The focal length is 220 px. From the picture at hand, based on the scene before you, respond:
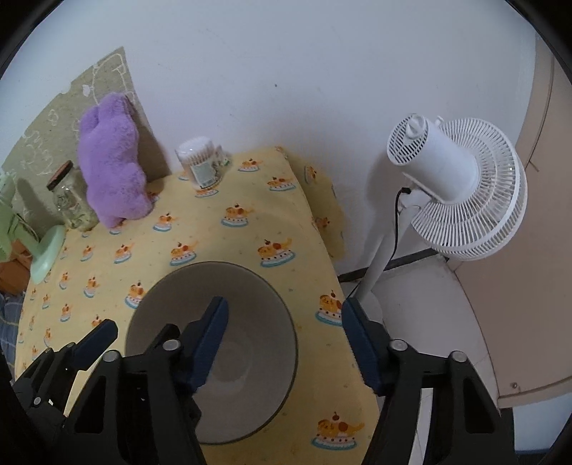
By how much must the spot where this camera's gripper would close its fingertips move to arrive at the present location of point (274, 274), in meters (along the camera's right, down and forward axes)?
(-0.011, -0.007, 0.094)

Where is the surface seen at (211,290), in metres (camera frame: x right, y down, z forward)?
(-0.054, 0.034, 0.155)

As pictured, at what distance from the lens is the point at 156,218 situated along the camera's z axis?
11.75 inches

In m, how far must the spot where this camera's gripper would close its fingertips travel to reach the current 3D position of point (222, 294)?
0.052

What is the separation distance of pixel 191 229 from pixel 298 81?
0.962ft

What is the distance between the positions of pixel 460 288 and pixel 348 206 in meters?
0.859

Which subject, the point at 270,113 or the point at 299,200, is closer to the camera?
the point at 299,200

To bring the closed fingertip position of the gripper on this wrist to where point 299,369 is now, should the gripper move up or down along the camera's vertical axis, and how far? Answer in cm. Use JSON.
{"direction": "down", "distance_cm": 6.9}

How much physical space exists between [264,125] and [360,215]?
1.215ft

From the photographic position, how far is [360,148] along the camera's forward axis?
1.387 feet

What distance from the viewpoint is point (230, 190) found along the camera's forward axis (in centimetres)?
31.0

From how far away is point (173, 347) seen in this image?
7.1 cm

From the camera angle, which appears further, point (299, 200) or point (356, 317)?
point (299, 200)

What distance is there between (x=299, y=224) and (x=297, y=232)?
1.3 cm

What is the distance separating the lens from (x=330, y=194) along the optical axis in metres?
0.463

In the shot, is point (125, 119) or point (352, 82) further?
point (352, 82)

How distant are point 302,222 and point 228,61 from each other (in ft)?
0.919

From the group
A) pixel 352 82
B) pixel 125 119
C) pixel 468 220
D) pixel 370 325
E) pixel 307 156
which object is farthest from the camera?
pixel 307 156

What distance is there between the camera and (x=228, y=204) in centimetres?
29.1

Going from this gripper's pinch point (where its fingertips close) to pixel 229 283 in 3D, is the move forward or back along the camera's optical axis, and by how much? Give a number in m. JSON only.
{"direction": "forward", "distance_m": 0.022}

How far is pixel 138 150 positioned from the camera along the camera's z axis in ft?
1.047

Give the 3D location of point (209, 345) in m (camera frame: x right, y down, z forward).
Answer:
(-0.032, 0.043, 0.083)

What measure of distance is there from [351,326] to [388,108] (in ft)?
1.456

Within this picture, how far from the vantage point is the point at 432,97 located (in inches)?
12.78

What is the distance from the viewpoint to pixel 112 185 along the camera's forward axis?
0.805 feet

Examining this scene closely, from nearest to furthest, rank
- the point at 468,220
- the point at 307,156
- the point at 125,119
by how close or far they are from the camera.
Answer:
the point at 125,119, the point at 468,220, the point at 307,156

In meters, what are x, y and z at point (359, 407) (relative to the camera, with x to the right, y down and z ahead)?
(0.063, 0.136, 0.140)
